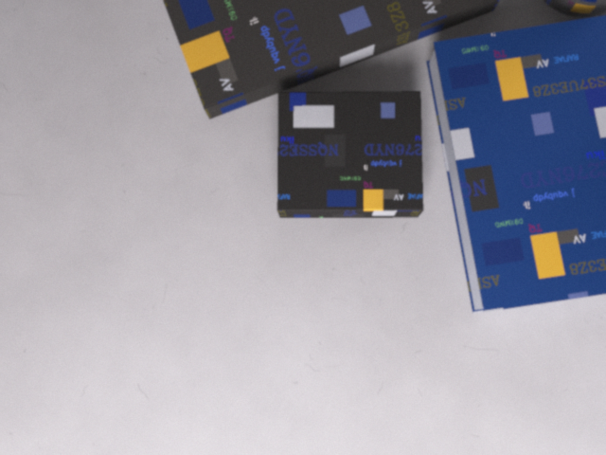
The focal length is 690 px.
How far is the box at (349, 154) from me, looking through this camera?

42 cm.

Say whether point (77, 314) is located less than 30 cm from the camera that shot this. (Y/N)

N.

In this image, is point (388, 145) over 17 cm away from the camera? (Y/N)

Y.

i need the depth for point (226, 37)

45 cm.

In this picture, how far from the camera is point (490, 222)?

41 cm.

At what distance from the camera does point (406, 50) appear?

46 cm.

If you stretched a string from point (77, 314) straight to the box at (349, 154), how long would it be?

20 cm.

